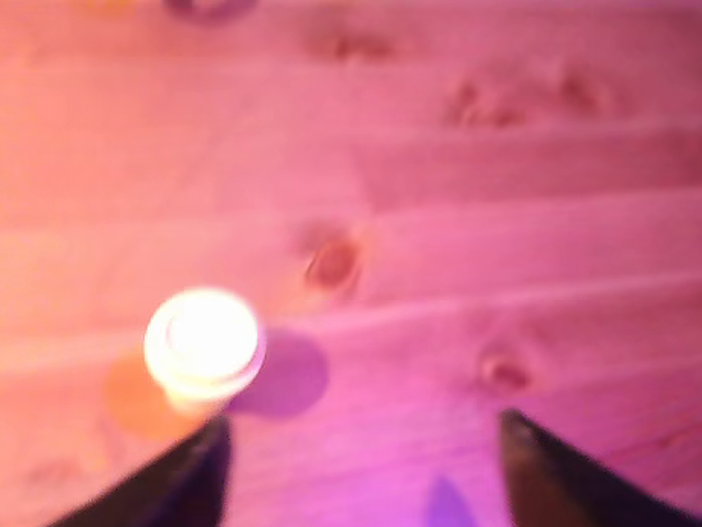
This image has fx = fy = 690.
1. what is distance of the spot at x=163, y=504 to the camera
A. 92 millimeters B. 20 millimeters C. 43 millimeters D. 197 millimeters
A
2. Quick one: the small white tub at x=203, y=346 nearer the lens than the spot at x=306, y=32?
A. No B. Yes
B
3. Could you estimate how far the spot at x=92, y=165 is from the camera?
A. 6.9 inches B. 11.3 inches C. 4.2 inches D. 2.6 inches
B
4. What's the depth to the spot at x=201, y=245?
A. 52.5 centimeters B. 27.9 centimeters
B
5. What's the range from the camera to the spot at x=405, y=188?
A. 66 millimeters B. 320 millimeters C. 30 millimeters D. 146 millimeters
B
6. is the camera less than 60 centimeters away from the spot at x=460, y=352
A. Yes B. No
A
